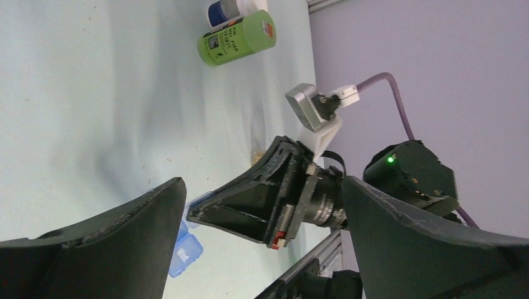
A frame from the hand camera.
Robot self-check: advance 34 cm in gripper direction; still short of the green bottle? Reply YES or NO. NO
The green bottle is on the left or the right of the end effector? left
